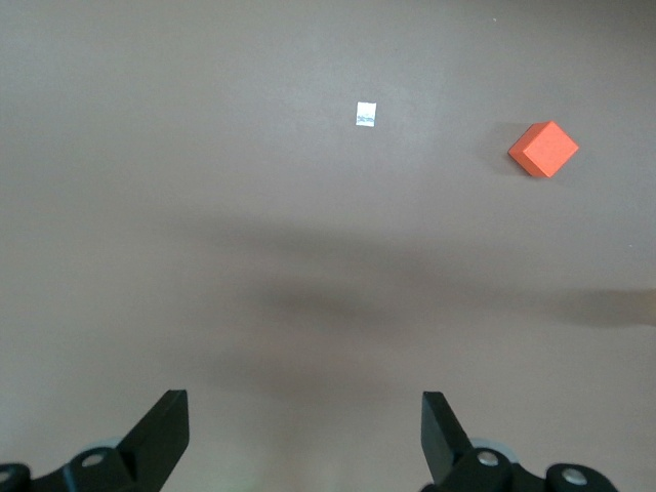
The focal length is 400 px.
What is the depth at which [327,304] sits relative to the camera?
0.587 metres

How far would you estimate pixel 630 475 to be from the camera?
0.634 metres

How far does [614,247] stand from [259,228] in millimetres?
499

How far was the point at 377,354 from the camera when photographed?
602mm

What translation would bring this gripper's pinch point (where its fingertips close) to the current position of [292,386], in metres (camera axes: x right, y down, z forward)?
(-0.050, 0.151, 0.456)

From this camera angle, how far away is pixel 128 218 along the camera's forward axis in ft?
1.863

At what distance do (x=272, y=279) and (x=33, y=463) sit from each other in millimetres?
536

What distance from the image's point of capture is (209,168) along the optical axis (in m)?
0.547

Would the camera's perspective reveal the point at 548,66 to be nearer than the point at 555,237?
Yes

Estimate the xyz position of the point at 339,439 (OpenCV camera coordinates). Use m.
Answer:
(0.014, 0.305, 0.639)

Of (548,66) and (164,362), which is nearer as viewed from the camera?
(548,66)

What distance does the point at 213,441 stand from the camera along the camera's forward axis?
649 mm

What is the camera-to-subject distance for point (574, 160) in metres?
0.527

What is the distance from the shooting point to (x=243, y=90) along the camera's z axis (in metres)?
0.522

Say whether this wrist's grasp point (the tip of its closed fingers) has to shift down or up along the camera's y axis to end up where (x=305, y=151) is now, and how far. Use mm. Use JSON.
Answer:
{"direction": "up", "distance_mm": 196}

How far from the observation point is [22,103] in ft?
1.758

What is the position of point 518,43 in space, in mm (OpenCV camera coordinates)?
(236, -261, 497)

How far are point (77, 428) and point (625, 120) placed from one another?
941 mm

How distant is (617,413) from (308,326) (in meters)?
0.498

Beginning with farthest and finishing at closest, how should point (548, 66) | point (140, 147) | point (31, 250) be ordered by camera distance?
point (31, 250) > point (140, 147) > point (548, 66)

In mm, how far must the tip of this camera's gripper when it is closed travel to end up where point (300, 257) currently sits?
412

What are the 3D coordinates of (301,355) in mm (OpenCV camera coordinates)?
(-45, 160, 607)

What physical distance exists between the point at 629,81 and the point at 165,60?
59.9cm

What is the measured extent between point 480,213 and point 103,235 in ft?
1.771

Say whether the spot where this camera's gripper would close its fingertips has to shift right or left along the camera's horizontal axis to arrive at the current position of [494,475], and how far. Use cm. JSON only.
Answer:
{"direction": "right", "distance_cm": 5.1}

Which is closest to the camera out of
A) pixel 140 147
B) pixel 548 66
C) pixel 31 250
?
pixel 548 66
